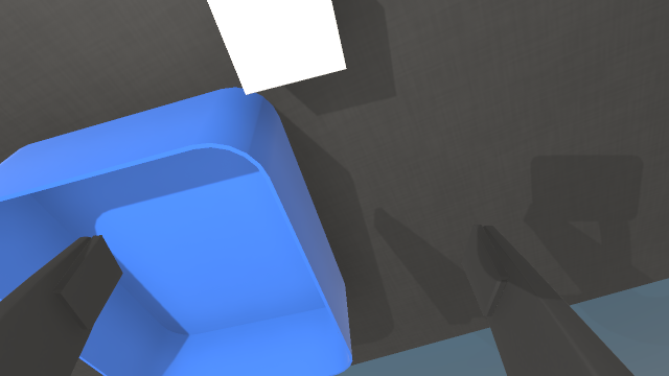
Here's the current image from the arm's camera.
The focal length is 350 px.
Input: Estimate the real-world distance between the bin at <186, 240> and the block at <279, 40>.
Output: 0.180 meters.
Input: Work out how far the block at <279, 40> is from the camera's viewpoint.
Output: 0.144 meters.
Input: Depth of the point at <479, 180> from the viewer?
Output: 0.250 meters.
Input: I want to know how far the point at <110, 75> is from the camera.
Output: 0.193 meters.
Input: depth from camera for the bin at <186, 240>
Output: 0.265 meters.
Input: Which is at less depth: the point at <385, 321> or the point at <134, 233>?
Output: The point at <134, 233>.
Input: Estimate how far the point at <110, 75> lies from the point at <666, 192> in the physical scene.
Output: 0.387 meters.
